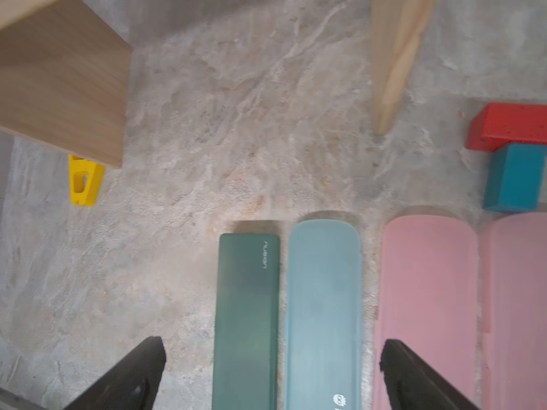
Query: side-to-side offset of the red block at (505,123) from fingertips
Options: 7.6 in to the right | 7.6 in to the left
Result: 7.6 in to the right
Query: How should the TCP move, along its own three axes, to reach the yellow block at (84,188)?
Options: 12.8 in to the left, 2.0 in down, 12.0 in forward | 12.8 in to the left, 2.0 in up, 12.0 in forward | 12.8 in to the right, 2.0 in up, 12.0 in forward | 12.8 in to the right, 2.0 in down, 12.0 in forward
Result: 12.8 in to the left, 2.0 in down, 12.0 in forward
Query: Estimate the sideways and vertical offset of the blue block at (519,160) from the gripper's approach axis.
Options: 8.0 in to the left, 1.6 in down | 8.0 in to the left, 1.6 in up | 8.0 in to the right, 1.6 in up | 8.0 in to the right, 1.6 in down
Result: 8.0 in to the right, 1.6 in up
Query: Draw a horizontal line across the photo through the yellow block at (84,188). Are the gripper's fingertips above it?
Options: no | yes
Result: no
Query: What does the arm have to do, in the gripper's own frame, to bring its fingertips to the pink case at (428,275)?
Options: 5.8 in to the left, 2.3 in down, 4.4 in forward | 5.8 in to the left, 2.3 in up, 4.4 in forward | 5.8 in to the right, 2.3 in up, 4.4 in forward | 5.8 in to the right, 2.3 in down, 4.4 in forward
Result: 5.8 in to the right, 2.3 in down, 4.4 in forward
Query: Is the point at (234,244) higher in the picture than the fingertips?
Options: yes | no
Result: yes
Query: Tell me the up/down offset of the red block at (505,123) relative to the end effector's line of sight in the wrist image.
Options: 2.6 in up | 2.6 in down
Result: 2.6 in up
